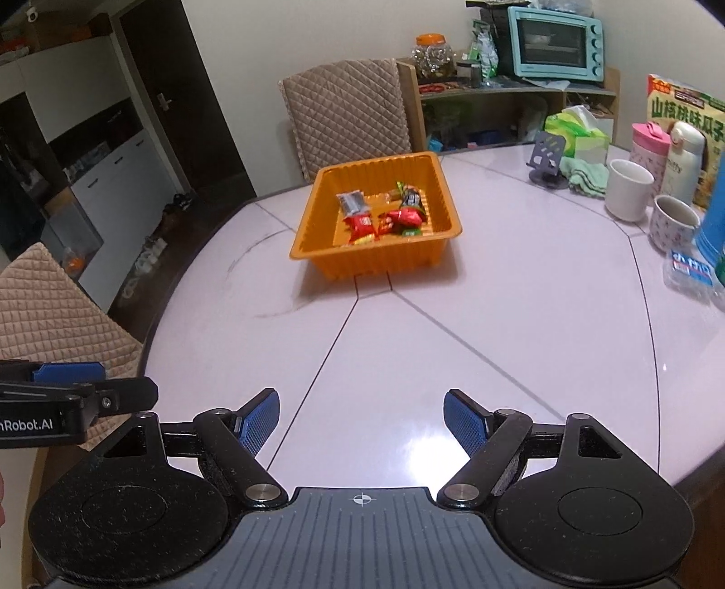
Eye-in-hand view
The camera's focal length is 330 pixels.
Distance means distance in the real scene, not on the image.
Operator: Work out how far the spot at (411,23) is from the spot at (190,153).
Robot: Roughly 2.50 metres
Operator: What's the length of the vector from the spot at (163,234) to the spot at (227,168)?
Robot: Roughly 0.91 metres
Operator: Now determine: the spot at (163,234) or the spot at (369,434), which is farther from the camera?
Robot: The spot at (163,234)
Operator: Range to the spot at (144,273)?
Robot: Roughly 2.07 metres
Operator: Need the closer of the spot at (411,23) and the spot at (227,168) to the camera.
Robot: The spot at (411,23)
